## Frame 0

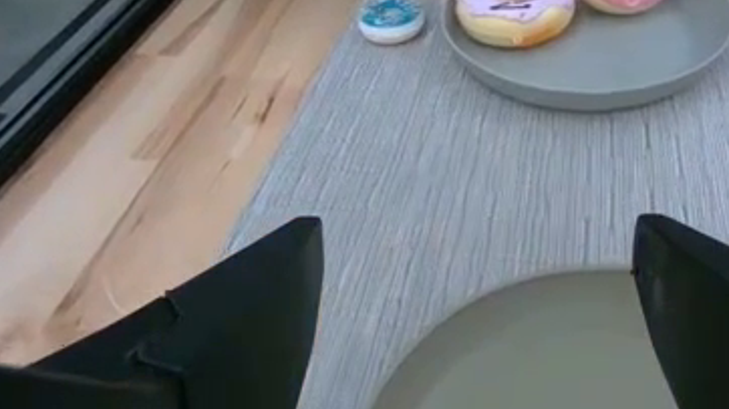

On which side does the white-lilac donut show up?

right

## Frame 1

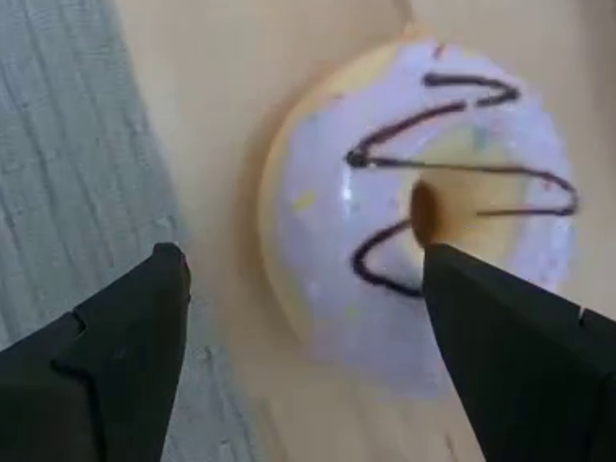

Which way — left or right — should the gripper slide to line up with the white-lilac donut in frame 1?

right

